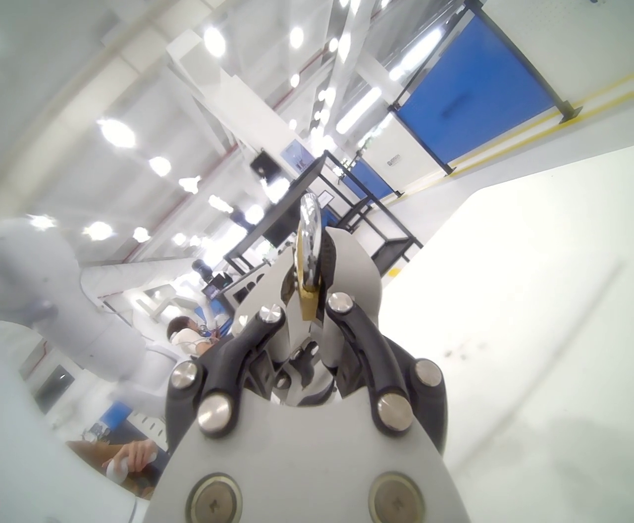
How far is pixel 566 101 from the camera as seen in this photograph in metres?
1.628

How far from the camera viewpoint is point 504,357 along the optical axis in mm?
256

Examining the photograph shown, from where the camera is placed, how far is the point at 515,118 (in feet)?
6.711

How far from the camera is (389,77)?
3.959 meters

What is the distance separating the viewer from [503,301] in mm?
312

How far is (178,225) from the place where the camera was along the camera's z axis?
14.786 ft

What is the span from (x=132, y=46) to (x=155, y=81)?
49.3cm

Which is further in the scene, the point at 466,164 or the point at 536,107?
the point at 466,164

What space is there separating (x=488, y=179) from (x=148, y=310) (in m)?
5.593

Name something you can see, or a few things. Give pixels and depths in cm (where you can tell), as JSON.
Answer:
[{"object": "padlock", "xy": [308, 302], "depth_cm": 10.7}, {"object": "silver shackle", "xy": [311, 232]}]

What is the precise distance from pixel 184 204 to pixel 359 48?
3837 millimetres

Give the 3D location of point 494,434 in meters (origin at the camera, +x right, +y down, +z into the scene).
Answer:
(0.167, 0.174, 0.207)

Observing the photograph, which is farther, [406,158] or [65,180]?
[406,158]

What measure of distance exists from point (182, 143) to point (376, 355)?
401.6 centimetres

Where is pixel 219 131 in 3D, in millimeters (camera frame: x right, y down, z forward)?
(-1488, -1816, 3632)

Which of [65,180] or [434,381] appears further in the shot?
[65,180]

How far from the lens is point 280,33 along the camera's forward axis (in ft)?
9.443

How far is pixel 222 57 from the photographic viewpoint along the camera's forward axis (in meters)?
2.562
